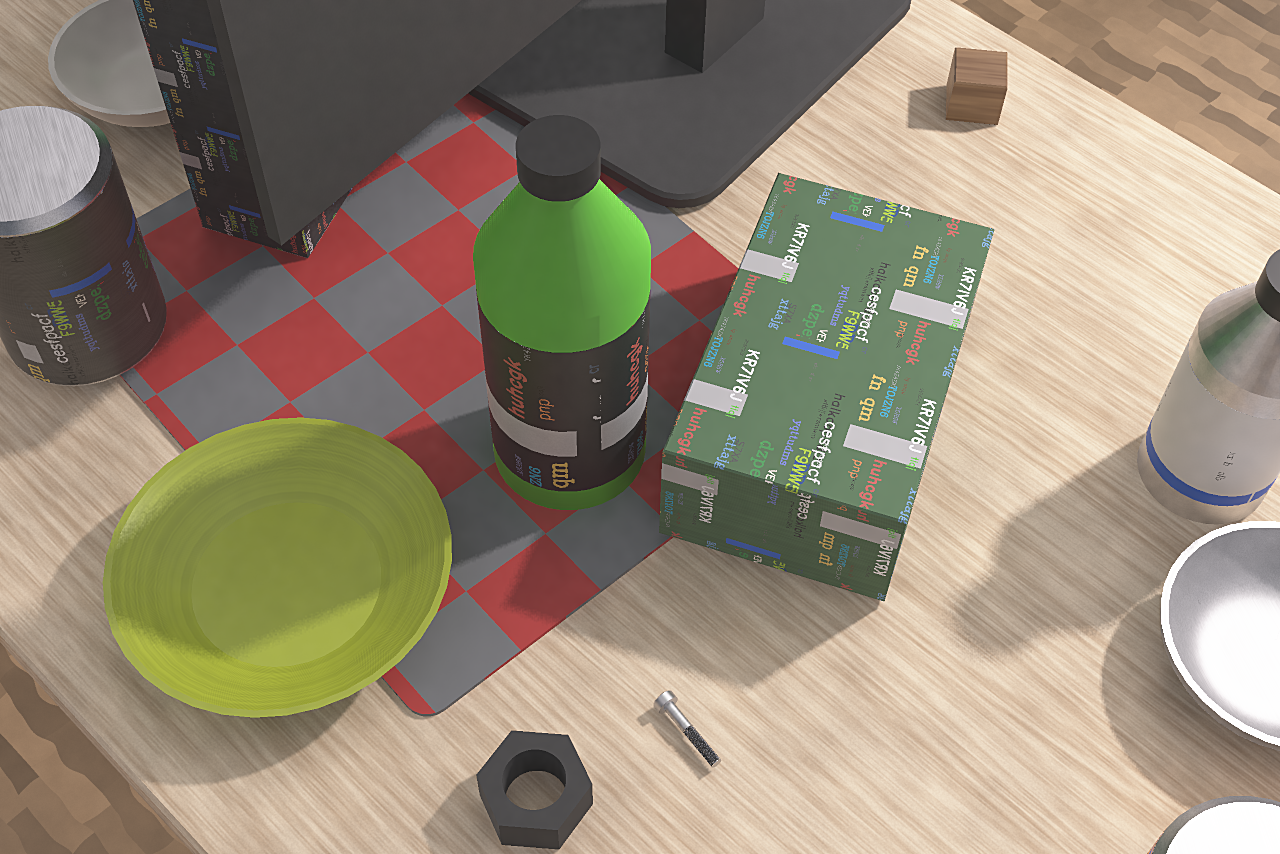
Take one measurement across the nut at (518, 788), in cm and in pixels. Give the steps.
Physical span: about 4.3 cm
Opposite edges: (478, 785), (592, 794)
Apparent span = sqrt((592 - 478)^2 + (794 - 785)^2) = 114 px
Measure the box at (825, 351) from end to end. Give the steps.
Physical span: about 17.4 cm
Opposite edges: (762, 563), (872, 197)
Apparent span = sqrt((872 - 762)^2 + (563 - 197)^2) = 382 px
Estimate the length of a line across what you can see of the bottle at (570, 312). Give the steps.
Physical span: about 6.5 cm
Opposite edges: (479, 312), (649, 312)
Apparent span = 649 - 479 = 170 px
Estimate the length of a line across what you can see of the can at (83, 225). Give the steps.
Physical span: about 12.3 cm
Opposite edges: (83, 116), (83, 384)
Apparent span = 384 - 116 = 268 px
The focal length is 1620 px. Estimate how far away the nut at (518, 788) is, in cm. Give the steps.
Distance = focal length * physical span / apparent span = 1620 * 4.3 / 114 = 61.1 cm
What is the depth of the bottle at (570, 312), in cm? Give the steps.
Distance = focal length * physical span / apparent span = 1620 * 6.5 / 170 = 61.9 cm
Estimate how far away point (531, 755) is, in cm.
62.8
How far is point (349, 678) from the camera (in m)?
0.64
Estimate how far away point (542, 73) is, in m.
0.85
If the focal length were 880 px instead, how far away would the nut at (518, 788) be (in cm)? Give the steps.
Distance = focal length * physical span / apparent span = 880 * 4.3 / 114 = 33.2 cm
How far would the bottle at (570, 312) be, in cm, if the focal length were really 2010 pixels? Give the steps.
Distance = focal length * physical span / apparent span = 2010 * 6.5 / 170 = 76.9 cm
